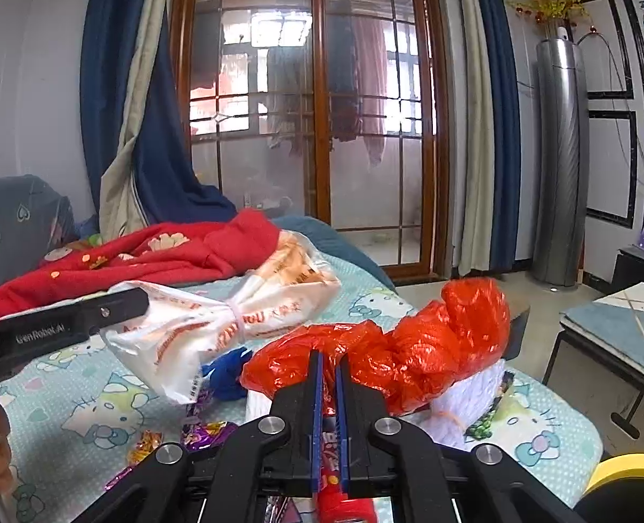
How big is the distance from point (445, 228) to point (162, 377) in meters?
2.174

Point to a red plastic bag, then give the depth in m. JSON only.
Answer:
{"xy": [399, 344], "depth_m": 0.128}

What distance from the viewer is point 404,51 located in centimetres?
182.7

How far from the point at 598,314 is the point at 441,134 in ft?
5.474

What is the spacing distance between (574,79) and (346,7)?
161.2cm

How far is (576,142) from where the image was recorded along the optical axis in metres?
1.586

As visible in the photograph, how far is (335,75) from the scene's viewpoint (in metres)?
1.778

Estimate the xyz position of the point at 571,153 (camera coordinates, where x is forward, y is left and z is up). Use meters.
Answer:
(1.620, -1.647, 0.749)

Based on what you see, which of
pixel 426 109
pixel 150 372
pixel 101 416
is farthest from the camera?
pixel 426 109

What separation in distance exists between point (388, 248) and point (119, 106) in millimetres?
1837

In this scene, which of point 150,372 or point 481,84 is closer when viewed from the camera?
point 150,372

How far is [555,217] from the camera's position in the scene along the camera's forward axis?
180.3 centimetres

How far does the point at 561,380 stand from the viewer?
0.664m

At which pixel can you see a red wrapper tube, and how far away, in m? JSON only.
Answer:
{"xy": [343, 511], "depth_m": 0.143}

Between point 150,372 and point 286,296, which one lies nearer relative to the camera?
point 150,372

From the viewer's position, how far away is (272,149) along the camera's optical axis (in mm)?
1820

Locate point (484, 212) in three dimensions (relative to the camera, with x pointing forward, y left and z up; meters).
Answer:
(1.873, -1.024, 0.323)

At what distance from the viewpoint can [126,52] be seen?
1.093 metres

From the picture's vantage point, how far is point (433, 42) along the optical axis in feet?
5.912
